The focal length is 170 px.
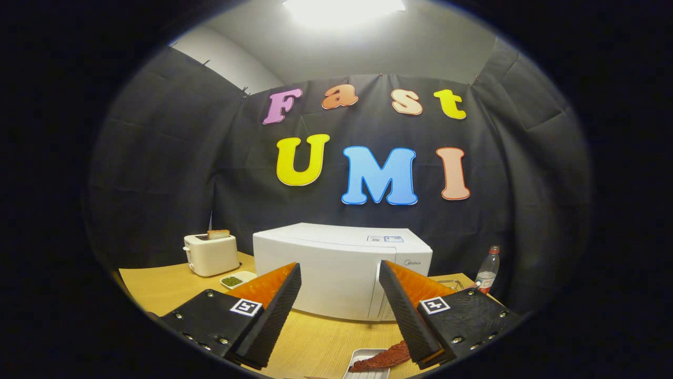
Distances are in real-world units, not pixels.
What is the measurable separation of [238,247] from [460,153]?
4.349ft

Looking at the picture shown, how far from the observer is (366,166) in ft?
2.518

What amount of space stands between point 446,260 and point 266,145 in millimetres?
1176

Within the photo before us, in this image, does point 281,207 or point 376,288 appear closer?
point 376,288

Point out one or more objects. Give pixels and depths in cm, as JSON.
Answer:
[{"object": "closed white boxy microwave", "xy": [342, 270], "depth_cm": 29.8}]

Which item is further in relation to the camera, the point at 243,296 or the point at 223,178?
the point at 223,178

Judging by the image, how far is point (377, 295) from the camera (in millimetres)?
277

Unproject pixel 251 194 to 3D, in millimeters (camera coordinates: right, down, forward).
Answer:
(-504, -11, 869)

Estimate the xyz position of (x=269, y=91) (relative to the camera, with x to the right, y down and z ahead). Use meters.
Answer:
(-0.563, -0.936, 1.024)

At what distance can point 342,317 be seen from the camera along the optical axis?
298 mm

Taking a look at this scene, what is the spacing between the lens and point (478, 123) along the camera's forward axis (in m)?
0.666

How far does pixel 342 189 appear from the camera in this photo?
77.8 cm

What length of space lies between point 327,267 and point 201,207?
0.972m

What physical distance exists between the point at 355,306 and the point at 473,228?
665 mm

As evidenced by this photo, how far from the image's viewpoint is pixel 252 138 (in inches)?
37.28

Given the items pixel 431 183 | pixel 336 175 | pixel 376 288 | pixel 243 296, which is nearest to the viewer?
pixel 243 296

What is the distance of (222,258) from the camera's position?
0.492 meters

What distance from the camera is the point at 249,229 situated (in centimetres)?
83.7
